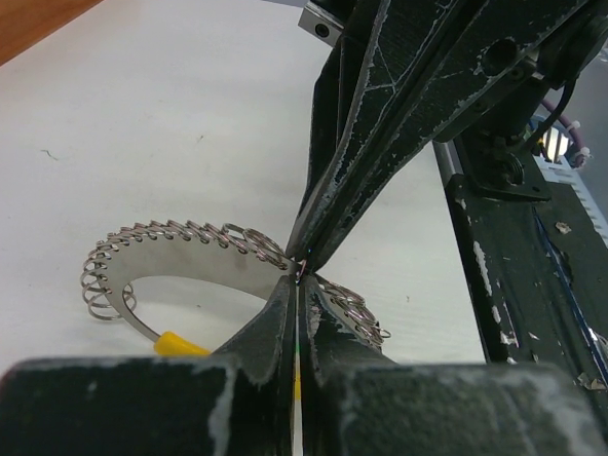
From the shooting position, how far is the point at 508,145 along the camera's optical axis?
0.37 meters

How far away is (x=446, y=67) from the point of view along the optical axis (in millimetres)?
104

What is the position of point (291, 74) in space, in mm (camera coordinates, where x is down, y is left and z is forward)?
(-161, 14, 422)

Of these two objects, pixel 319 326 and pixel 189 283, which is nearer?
pixel 319 326

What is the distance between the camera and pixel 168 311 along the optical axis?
225mm

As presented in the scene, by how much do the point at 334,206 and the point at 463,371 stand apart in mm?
92

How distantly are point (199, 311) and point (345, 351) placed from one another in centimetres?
16.5

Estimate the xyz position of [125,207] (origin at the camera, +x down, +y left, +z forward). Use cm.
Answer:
(-1.3, 12.0, 26.9)

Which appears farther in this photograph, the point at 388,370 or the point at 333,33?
the point at 333,33

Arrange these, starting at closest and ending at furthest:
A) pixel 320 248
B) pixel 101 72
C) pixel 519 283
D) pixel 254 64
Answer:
pixel 320 248 < pixel 519 283 < pixel 101 72 < pixel 254 64

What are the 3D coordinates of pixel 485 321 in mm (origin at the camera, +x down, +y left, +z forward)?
(61, -118, 259)

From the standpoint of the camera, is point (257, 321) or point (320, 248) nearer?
point (257, 321)

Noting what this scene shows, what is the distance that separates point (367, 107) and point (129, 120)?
279mm

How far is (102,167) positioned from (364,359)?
10.86 inches

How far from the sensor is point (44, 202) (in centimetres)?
26.1

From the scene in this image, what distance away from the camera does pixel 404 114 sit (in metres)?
0.11

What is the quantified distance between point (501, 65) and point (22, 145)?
0.32 m

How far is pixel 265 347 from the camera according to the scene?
0.267 ft

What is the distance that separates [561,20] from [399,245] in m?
0.20

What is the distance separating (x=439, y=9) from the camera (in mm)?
99

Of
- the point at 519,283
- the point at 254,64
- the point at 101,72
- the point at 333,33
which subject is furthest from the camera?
the point at 254,64

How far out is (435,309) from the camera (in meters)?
0.26

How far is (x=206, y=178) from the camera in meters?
0.30
